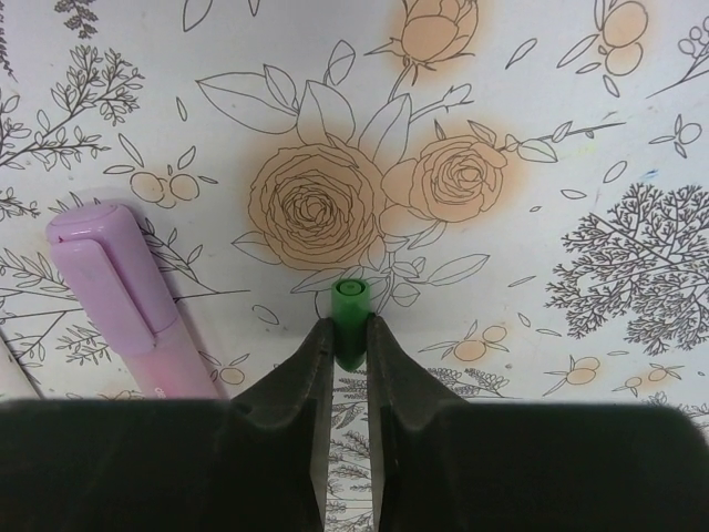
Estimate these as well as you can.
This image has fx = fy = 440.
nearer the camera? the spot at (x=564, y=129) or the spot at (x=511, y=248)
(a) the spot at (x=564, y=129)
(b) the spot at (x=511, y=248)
a
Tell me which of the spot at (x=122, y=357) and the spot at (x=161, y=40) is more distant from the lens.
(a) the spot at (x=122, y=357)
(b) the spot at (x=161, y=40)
a
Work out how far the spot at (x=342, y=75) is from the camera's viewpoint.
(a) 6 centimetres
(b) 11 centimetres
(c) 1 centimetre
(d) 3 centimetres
b
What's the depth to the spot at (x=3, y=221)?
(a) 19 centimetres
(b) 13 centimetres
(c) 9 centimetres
b
